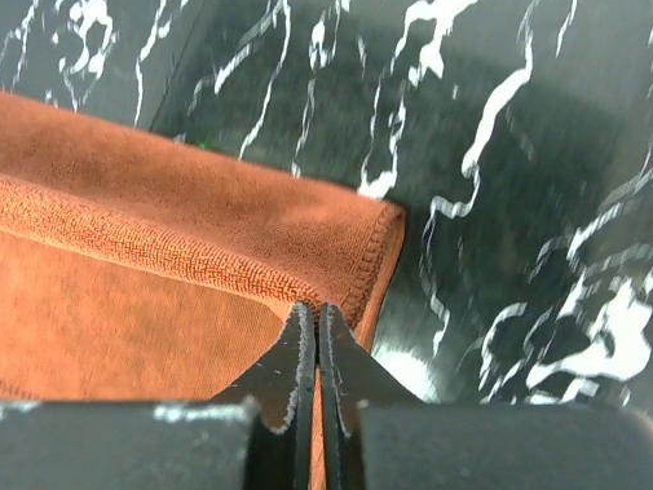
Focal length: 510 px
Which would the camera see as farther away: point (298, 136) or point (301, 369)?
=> point (298, 136)
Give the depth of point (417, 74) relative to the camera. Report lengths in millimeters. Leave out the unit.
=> 237
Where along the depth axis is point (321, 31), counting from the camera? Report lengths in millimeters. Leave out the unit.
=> 249
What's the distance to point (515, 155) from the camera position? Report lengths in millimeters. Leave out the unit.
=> 226
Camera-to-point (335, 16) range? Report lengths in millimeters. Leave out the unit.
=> 247
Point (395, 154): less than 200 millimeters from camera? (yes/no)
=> no
